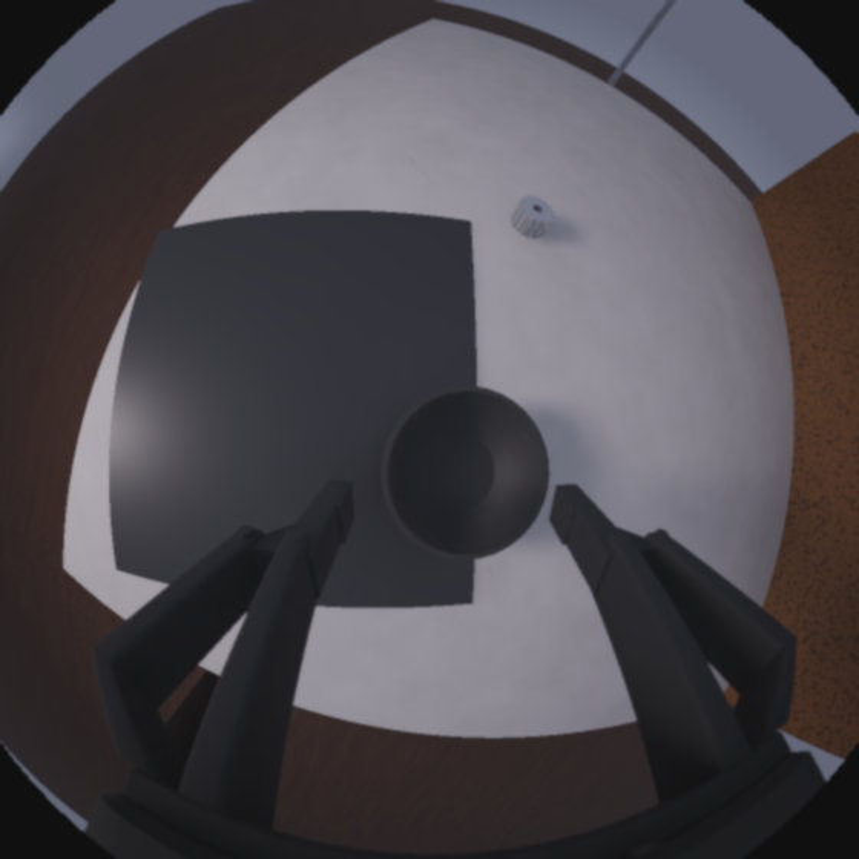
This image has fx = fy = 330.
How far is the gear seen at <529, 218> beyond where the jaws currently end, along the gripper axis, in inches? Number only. 5.6
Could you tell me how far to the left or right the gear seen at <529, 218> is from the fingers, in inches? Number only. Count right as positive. 2.6
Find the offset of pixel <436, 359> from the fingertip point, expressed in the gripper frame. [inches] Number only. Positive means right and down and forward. (-0.2, -1.6, 4.0)
